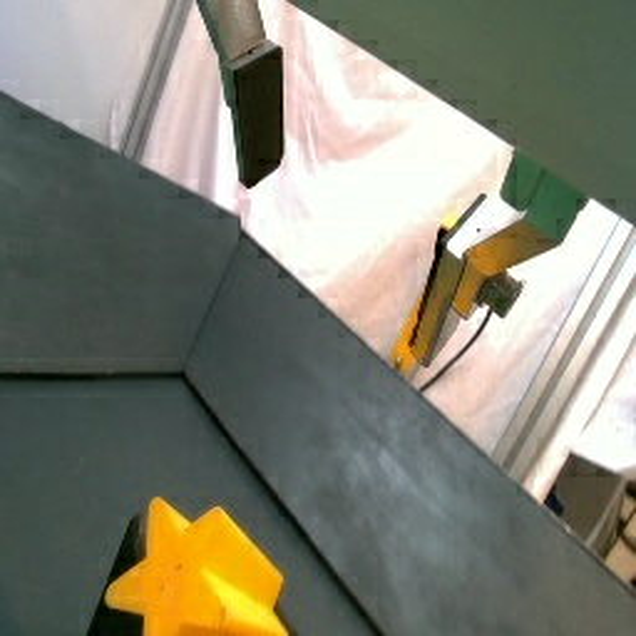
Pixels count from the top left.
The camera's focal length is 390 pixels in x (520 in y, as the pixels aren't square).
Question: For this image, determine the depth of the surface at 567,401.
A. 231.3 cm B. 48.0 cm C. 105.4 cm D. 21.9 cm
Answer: B

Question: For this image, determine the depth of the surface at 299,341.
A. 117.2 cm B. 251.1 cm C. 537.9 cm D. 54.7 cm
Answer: D

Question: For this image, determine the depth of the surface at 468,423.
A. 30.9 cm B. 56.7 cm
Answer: B

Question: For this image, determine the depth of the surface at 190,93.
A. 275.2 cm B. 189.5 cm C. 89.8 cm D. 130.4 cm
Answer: C

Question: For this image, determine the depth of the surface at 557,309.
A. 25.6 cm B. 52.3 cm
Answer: B

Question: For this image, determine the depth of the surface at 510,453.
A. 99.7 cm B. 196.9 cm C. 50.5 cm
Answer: C

